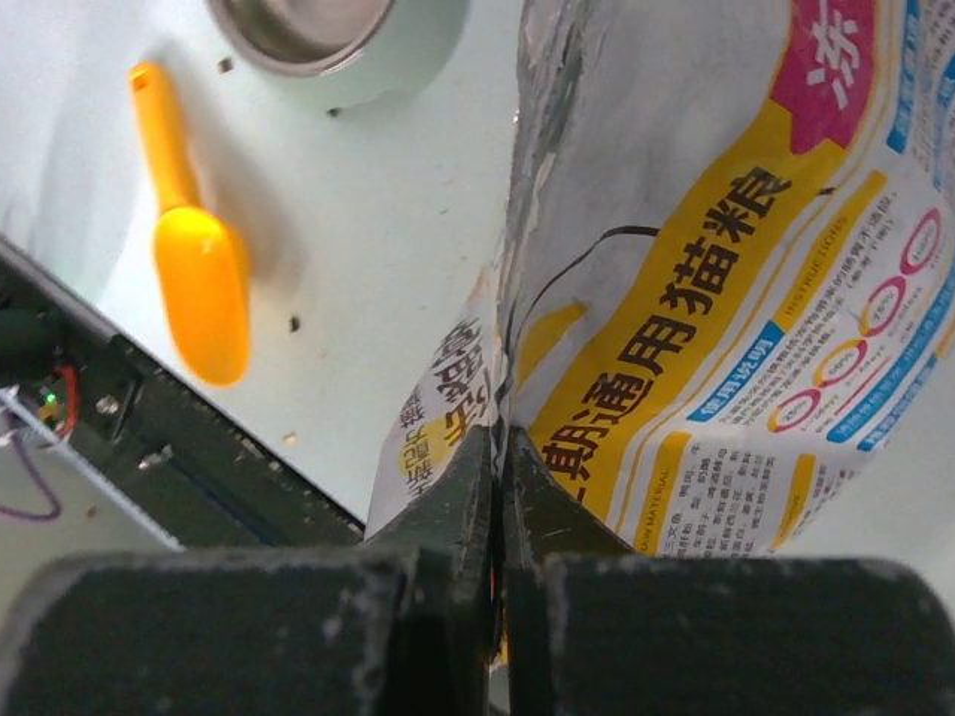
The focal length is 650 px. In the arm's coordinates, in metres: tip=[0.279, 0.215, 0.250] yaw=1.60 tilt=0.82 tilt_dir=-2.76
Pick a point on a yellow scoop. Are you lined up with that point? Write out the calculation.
Yellow scoop: pixel (202, 254)
Where the gripper would land if it went straight down: (646, 336)
Error right in the picture ~ -0.285 m
Error up in the picture ~ 0.053 m
Picture right, in the arm's axes = (cos(yaw), sin(yaw)) = (cos(1.60), sin(1.60)) = (-0.029, 1.000)
Picture up, in the arm's axes = (-sin(yaw), cos(yaw)) = (-1.000, -0.029)
Move = error right * picture right + error up * picture up = -0.285 * (-0.029, 1.000) + 0.053 * (-1.000, -0.029) = (-0.045, -0.287) m
New position = tip + move = (0.279, 0.215) + (-0.045, -0.287) = (0.234, -0.072) m
Distance to move = sqrt((-0.045)**2 + (-0.287)**2) = 0.291 m
Lined up (within 0.02 m)? 0.291 >= 0.02, so no
